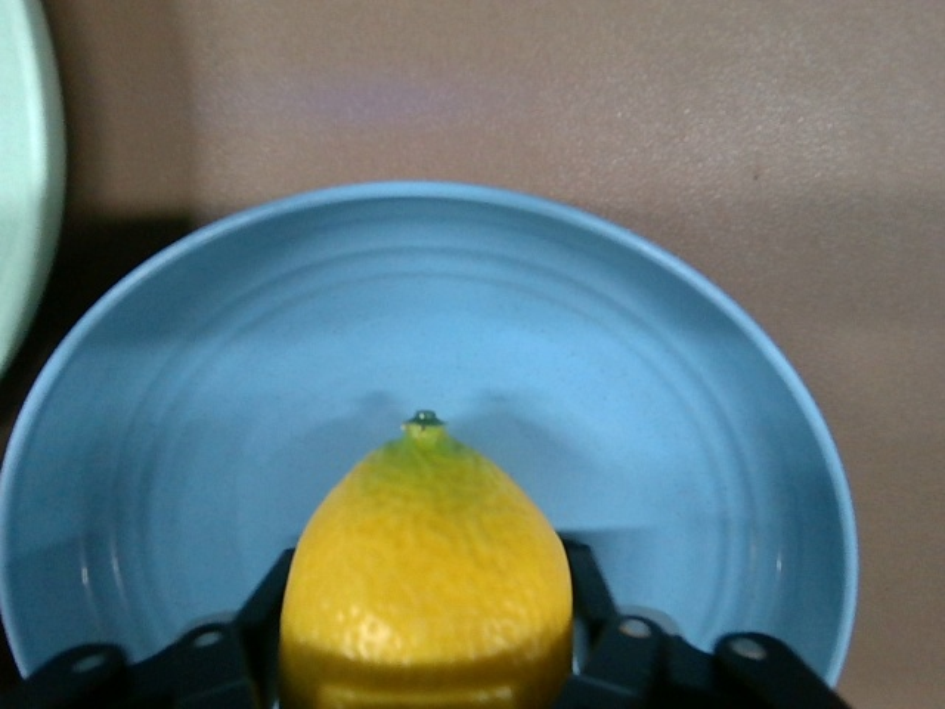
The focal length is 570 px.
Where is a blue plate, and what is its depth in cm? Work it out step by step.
Position in the image: (665, 399)
Opposite edges: (16, 425), (831, 437)
Apparent size = sqrt((831 - 16)**2 + (437 - 425)**2) = 815 px
Real size ~ 17.2 cm
Depth = focal length * real size / apparent size = 570 * 17.2 / 815 = 12.0 cm
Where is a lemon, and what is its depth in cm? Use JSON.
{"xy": [424, 582], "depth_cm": 9.8}
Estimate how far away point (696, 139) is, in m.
0.129
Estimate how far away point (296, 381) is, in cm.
13.9
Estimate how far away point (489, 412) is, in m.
0.140
